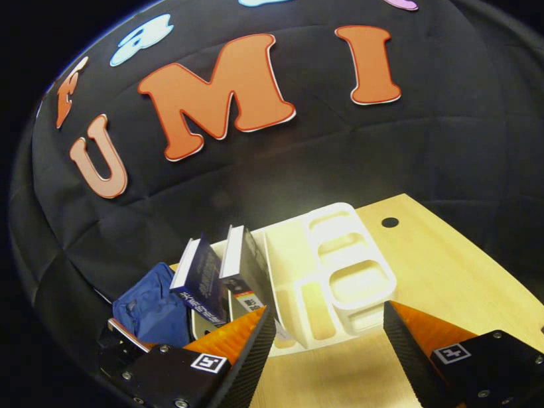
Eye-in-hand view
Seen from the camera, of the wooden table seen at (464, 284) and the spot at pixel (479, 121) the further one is the spot at pixel (479, 121).
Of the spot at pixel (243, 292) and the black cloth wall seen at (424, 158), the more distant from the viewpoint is the black cloth wall seen at (424, 158).
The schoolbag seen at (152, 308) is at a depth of 0.480 meters.
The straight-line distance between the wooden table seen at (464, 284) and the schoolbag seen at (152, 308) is 0.807 meters.
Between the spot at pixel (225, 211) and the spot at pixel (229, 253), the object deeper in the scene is the spot at pixel (225, 211).
